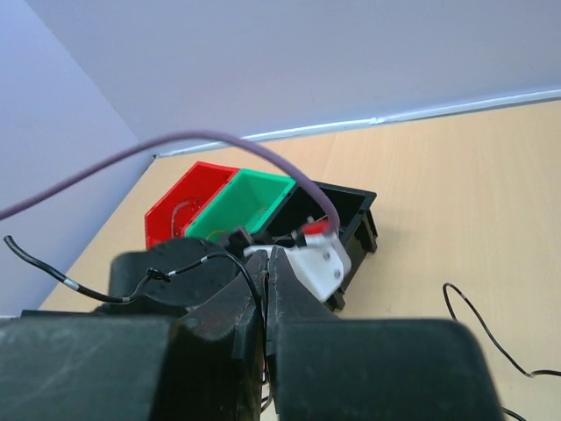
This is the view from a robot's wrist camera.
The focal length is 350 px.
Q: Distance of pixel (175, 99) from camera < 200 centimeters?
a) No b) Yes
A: b
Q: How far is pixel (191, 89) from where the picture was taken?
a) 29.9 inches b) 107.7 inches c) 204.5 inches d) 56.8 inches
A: a
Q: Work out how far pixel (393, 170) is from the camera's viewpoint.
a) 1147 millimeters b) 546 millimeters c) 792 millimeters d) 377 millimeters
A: b
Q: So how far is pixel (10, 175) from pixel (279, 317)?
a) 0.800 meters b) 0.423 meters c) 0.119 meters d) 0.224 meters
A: a
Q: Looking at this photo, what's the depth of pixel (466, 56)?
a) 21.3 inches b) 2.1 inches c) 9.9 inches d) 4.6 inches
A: a
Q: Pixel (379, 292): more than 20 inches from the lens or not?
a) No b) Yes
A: a
